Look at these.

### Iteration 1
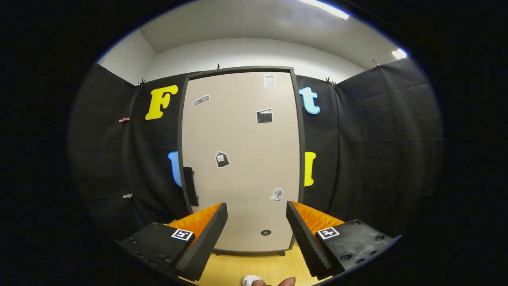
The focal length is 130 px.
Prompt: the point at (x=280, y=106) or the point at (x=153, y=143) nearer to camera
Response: It's the point at (x=280, y=106).

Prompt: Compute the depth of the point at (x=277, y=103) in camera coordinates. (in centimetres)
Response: It's 36.5 cm away.

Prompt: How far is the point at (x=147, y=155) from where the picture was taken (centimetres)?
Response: 69.1 cm.


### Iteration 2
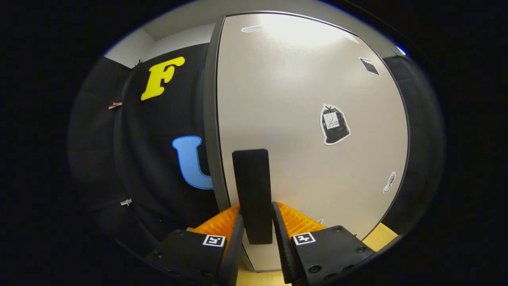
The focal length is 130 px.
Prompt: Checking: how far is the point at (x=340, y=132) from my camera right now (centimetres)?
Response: Its depth is about 16.4 cm.

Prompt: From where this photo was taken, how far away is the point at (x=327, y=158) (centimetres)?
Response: Maybe 16.7 cm.

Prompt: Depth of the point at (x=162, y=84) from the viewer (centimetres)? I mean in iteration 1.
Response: 72.9 cm from the camera.

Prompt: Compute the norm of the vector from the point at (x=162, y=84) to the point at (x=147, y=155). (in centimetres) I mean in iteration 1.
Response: My estimate is 66.7 cm.

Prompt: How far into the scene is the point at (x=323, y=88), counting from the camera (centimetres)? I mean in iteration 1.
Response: Its depth is about 97.4 cm.

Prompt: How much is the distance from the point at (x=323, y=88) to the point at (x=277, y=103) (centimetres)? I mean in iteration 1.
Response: Roughly 94.9 cm in a straight line.

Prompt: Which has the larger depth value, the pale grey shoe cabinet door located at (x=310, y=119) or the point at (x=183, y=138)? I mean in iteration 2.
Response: The point at (x=183, y=138) is farther.

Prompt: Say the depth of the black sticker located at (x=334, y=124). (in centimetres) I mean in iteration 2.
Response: Approximately 16.3 cm.

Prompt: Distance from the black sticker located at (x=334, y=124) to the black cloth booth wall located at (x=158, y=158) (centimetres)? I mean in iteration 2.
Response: I get 71.5 cm.

